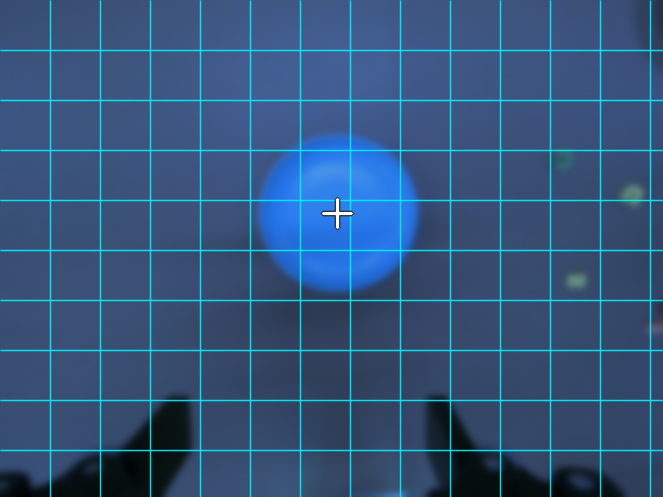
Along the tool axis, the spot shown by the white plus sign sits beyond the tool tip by 364 millimetres.
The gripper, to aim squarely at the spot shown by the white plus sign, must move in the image up.
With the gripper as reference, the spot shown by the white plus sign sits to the right.
